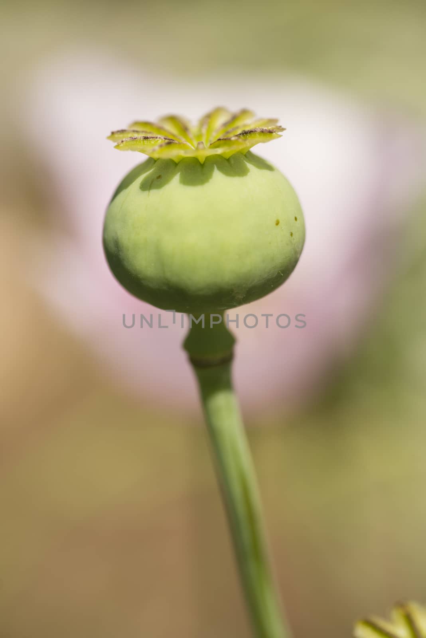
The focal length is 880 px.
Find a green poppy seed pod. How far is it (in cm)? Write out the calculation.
Position in the image: (203, 216)
Endpoints: (193, 314), (216, 109)
Apparent span = √((216 − 193)² + (314 − 109)²) = 206 px
Actual span ≈ 3.8 cm
Depth = focal length × actual span / apparent span = 880 × 3.8 / 206 = 16.2 cm
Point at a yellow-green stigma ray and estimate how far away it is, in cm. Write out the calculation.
Position in the image: (197, 136)
Endpoints: (107, 138), (284, 129)
Apparent span = √((284 − 107)² + (138 − 129)²) = 177 px
Actual span ≈ 3.4 cm
Depth = focal length × actual span / apparent span = 880 × 3.4 / 177 = 16.9 cm
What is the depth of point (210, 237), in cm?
15.7
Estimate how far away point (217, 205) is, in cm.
15.9
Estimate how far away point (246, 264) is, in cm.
15.9
